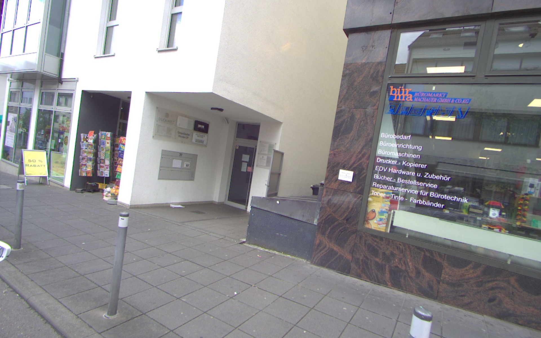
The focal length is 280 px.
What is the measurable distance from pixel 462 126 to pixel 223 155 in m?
7.81

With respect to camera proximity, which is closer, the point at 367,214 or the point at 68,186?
the point at 367,214

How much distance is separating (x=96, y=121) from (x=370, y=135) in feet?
29.3

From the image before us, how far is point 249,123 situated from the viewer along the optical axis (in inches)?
373

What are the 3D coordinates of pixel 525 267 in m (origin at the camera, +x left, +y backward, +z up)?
(-3.05, -3.35, -1.05)

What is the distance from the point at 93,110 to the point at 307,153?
24.0ft

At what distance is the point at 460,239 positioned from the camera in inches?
138

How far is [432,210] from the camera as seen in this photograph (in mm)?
3587

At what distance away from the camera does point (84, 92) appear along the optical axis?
28.7 ft

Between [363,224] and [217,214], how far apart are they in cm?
494

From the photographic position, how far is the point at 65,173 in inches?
354

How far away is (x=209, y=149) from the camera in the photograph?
924 centimetres

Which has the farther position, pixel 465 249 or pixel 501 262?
pixel 465 249

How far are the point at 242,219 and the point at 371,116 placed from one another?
15.4 ft

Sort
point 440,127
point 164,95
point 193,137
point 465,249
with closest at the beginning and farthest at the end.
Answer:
1. point 465,249
2. point 164,95
3. point 193,137
4. point 440,127

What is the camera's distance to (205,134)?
29.6ft

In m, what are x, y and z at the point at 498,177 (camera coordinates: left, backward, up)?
(-4.41, -5.40, -0.02)

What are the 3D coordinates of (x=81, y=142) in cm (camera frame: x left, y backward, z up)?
(587, -857, 102)

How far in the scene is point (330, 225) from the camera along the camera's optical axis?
14.0ft

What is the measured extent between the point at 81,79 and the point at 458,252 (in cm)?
1052

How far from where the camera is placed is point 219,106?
24.0 ft

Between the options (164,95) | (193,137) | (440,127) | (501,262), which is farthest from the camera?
(440,127)

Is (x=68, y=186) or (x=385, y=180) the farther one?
(x=68, y=186)
